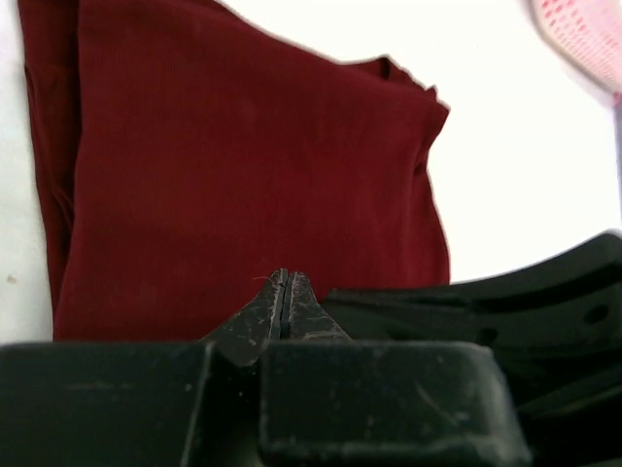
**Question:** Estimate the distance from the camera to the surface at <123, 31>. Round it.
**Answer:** 0.16 meters

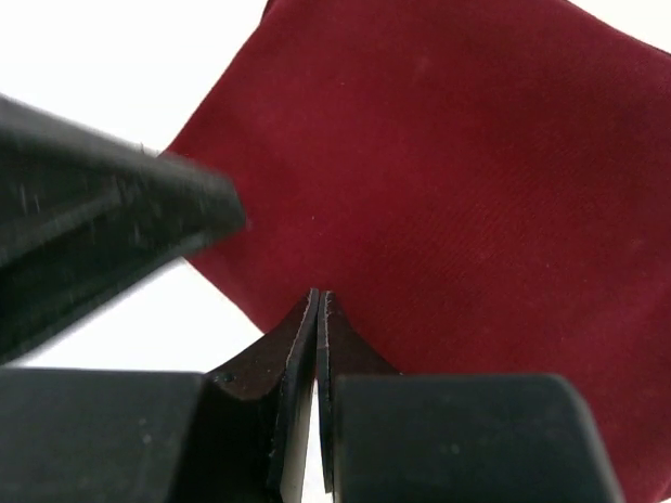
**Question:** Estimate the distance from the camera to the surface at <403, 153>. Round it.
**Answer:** 0.17 meters

